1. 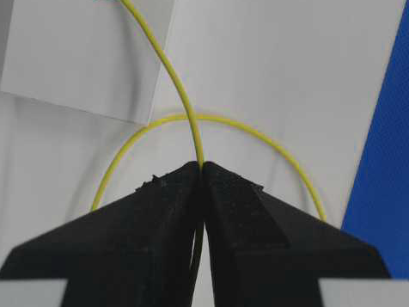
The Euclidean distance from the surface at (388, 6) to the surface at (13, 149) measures 16 centimeters.
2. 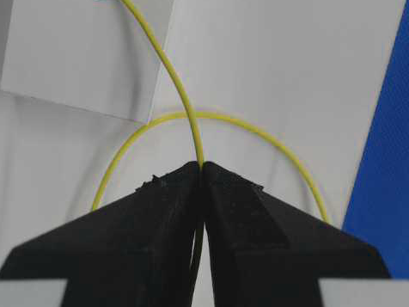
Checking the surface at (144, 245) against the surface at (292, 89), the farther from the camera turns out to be the surface at (292, 89).
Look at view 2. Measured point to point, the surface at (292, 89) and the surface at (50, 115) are 10 centimeters apart.
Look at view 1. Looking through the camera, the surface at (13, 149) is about 21 centimeters away.
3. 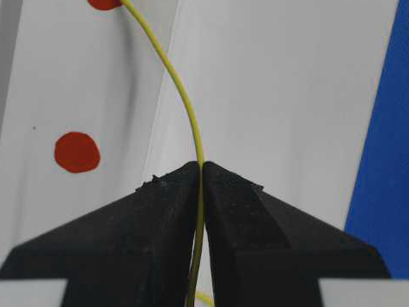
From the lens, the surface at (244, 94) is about 22 centimeters away.
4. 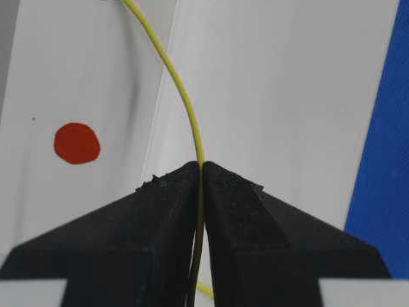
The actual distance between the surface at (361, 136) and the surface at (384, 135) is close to 1 centimeter.
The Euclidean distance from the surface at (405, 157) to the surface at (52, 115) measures 15 centimeters.
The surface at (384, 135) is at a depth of 23 centimeters.
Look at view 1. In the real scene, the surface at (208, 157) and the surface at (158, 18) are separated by 6 centimeters, point to point.
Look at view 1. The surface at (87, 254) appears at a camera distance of 8 centimeters.
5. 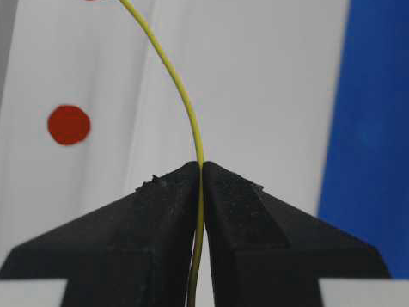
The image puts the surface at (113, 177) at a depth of 22 centimeters.
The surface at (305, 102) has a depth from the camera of 25 centimeters.
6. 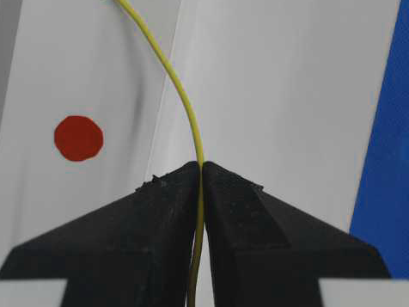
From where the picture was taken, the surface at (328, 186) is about 22 centimeters away.
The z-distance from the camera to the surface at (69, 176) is 19 centimeters.
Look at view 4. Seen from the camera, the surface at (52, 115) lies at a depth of 20 centimeters.
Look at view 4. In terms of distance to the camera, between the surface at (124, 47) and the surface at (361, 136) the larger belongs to the surface at (361, 136).
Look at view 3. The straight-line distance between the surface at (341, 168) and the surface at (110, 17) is 11 centimeters.
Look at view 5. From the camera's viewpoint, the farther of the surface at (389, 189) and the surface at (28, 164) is the surface at (389, 189).
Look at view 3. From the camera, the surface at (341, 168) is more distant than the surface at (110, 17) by 4 centimeters.
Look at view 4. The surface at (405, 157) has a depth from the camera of 24 centimeters.
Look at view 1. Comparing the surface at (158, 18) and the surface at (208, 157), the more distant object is the surface at (208, 157).
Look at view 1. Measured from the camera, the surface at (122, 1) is 18 centimeters away.
